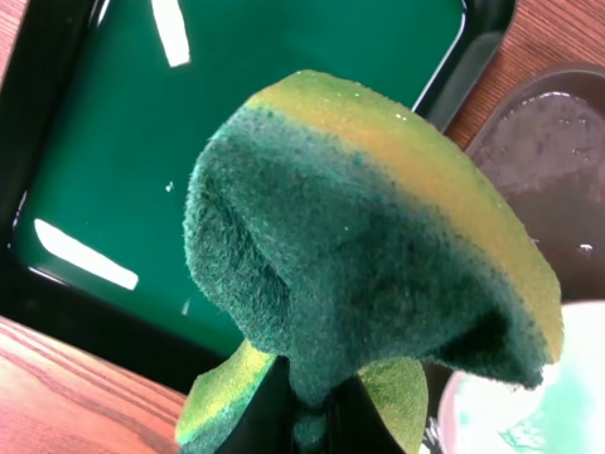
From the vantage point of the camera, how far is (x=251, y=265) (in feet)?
0.249

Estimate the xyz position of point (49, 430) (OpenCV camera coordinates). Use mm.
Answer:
(-181, 146, 295)

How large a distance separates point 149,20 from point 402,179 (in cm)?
20.3

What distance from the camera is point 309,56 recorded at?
0.713 feet

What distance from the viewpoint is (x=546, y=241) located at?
250mm

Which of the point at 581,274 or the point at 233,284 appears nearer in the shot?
the point at 233,284

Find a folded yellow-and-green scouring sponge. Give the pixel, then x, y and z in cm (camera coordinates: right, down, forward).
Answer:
(366, 240), at (1.0, 0.2, 6.3)

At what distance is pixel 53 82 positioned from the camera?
0.693 ft

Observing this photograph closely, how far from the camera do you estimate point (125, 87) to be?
22.2cm

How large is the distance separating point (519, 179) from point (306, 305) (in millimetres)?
216

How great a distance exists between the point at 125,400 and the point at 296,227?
11.04 inches

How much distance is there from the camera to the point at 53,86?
0.213 metres

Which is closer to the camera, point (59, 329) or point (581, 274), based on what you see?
point (59, 329)

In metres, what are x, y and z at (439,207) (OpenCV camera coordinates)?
(0.021, -0.003, 0.063)

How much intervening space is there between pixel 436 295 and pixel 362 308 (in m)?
0.012

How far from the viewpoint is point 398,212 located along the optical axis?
61 millimetres

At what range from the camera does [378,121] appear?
0.225ft

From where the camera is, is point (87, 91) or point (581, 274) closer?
point (87, 91)
